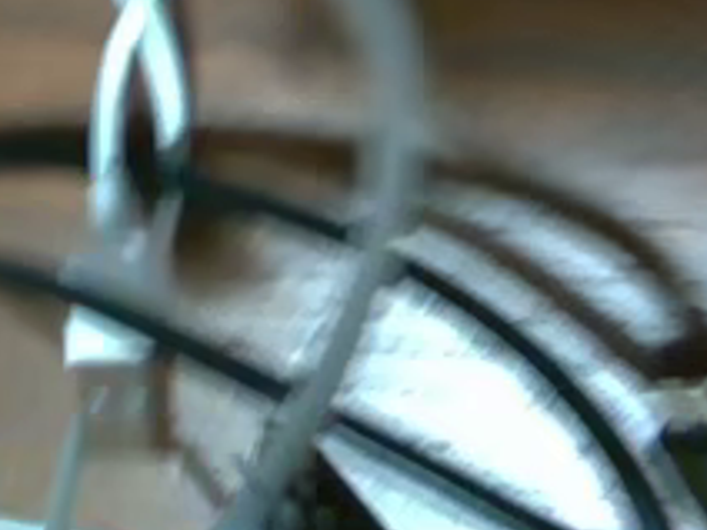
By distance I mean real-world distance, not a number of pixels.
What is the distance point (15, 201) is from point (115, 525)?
0.174ft

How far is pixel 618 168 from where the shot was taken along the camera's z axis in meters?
0.123

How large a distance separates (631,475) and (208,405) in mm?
53

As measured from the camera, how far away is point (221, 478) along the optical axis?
15.6 cm

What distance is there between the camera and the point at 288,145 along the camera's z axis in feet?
0.431

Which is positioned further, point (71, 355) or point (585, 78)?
point (71, 355)

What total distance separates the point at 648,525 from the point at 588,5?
5.9cm

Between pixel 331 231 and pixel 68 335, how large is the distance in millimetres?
43

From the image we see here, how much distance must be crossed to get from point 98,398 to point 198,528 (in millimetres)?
24

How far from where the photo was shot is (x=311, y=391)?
13.6cm

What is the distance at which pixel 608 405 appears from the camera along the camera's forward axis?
0.135 metres

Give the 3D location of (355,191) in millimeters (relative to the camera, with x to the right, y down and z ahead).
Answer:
(0, -9, 132)

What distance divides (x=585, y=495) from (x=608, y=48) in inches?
2.13

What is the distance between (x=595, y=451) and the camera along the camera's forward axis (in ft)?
0.442

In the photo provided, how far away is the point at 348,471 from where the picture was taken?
0.488ft

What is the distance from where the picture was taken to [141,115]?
0.439 ft

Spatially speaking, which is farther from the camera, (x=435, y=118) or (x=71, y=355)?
(x=71, y=355)

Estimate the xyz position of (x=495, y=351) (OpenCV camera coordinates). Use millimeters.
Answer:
(15, 10, 136)

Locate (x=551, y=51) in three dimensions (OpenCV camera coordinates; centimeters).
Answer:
(2.0, -2.3, 11.9)

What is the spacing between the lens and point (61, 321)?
0.500 feet
